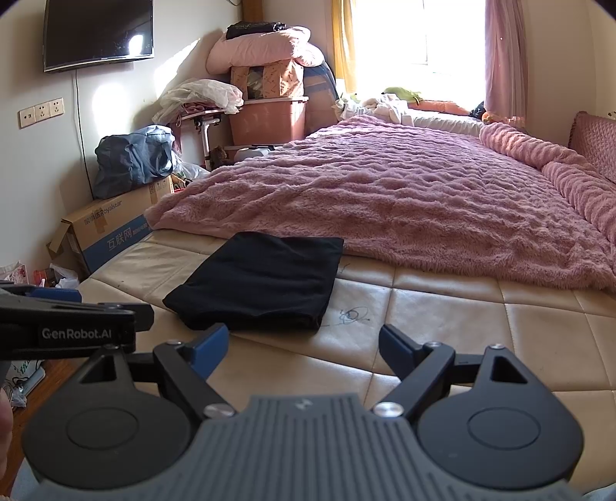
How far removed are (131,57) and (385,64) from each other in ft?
6.991

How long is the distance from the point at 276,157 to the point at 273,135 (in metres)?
1.046

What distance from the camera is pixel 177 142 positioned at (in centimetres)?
158.4

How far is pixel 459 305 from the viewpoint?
395 millimetres

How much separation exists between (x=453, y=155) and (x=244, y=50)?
5.010 feet

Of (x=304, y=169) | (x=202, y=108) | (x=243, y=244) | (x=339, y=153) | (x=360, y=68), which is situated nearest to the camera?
(x=243, y=244)

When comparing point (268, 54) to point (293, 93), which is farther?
point (293, 93)

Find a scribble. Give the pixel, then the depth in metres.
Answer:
(354, 314), 0.399 metres

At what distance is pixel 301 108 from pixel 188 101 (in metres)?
0.949

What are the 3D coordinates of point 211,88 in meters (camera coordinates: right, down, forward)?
(-0.535, -0.978, 1.370)

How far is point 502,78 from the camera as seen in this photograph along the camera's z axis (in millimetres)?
1513

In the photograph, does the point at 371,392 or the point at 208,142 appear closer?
the point at 371,392

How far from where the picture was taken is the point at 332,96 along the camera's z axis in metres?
2.087

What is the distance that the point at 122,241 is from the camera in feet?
3.866

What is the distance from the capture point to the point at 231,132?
205.5 centimetres

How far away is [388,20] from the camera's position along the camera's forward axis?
193.4 cm

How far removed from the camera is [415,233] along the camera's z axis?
533mm

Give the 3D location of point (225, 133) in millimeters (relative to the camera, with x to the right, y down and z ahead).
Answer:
(-610, -948, 1974)
